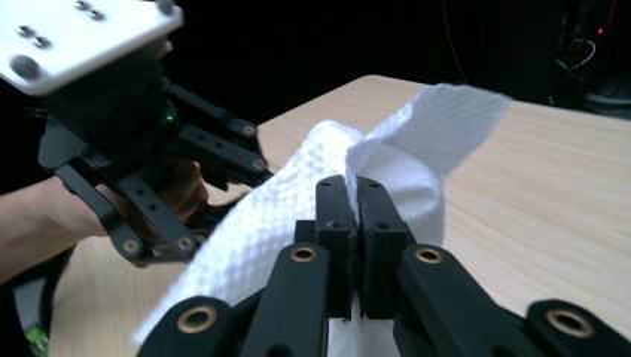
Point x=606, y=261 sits 0.235 metres from the camera.
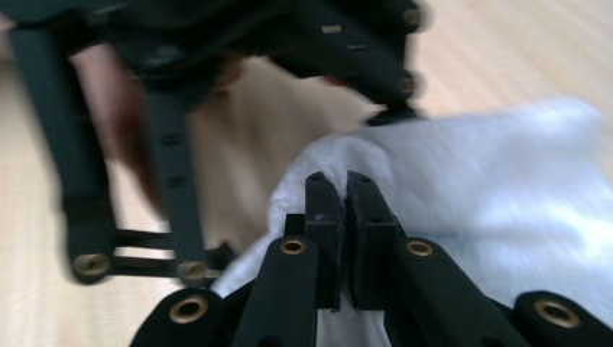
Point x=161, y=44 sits 0.070 metres from the camera.
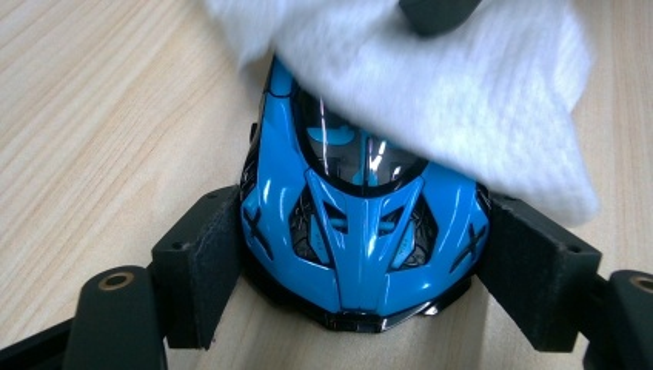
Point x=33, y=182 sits 0.116 metres from the camera.
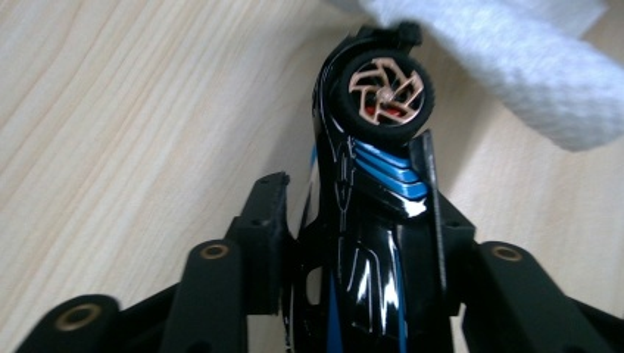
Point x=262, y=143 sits 0.139 metres from the camera.
